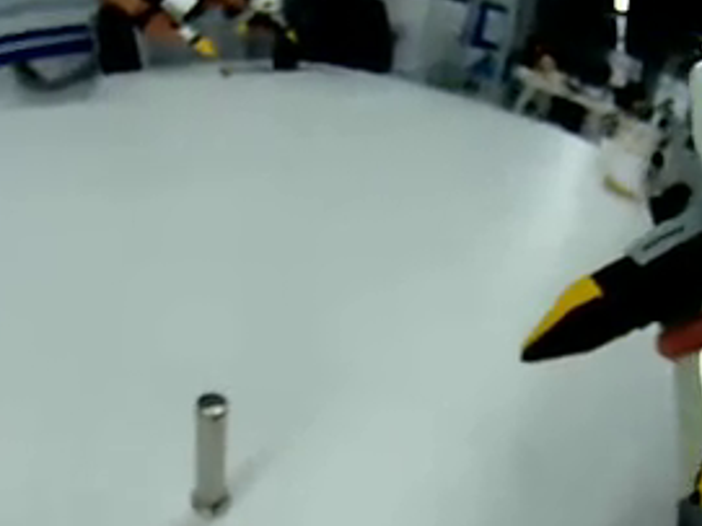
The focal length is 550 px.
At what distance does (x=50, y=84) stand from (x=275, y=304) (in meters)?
0.787

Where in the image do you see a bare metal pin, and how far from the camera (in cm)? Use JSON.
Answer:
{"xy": [211, 452], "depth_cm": 19.1}

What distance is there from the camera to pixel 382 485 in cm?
24.0

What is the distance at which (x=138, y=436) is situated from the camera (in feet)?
0.781

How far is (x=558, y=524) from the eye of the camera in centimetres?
23.7

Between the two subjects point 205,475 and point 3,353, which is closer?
point 205,475

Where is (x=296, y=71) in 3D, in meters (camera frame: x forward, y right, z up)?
(1.508, -0.137, 0.557)

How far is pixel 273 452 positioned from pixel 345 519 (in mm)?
50

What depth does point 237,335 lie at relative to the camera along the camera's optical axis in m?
0.324

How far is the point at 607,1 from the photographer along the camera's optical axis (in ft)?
16.528

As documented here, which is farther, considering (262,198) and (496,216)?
(496,216)

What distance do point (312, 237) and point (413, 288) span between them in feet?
0.339

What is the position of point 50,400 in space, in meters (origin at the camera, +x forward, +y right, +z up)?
(0.247, -0.155, -0.064)

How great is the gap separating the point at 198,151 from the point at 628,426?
21.84 inches

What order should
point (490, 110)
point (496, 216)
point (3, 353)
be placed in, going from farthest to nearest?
1. point (490, 110)
2. point (496, 216)
3. point (3, 353)

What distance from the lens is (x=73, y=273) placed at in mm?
359

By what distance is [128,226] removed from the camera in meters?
0.437

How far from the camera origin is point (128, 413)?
0.250 meters
